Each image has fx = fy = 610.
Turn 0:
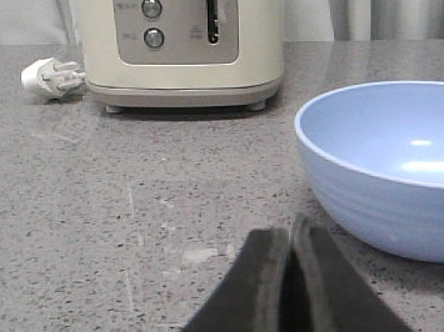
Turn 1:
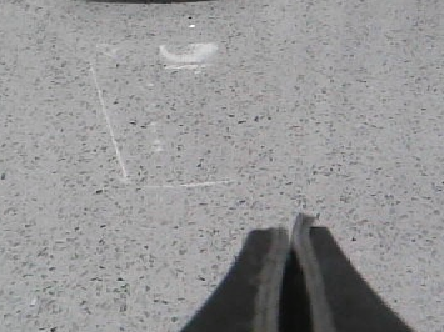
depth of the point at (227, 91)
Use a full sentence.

Looking through the camera, the point at (227, 91) is about 0.345 metres away.

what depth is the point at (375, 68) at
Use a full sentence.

From where the picture was taken, the point at (375, 68) is about 0.352 metres away.

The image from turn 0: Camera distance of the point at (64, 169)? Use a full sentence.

The depth of the point at (64, 169) is 0.389 metres.

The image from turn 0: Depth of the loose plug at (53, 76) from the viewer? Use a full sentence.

Relative to the camera, the loose plug at (53, 76) sits at a depth of 0.491 metres.

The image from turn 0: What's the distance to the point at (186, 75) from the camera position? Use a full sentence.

The camera sees the point at (186, 75) at a depth of 0.433 metres.

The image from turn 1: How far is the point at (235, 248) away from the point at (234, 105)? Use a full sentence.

In the real scene, the point at (235, 248) and the point at (234, 105) are separated by 0.096 metres, point to point.

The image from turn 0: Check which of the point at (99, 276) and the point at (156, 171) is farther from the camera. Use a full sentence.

Comparing how far the point at (99, 276) and the point at (156, 171) are from the camera, the farther is the point at (156, 171).

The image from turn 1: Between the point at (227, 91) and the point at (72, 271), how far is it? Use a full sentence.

From the point at (72, 271) to the point at (227, 91) it is 0.132 metres.

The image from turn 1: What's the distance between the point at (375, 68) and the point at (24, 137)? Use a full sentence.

Going straight from the point at (375, 68) to the point at (24, 137) covers 0.197 metres.

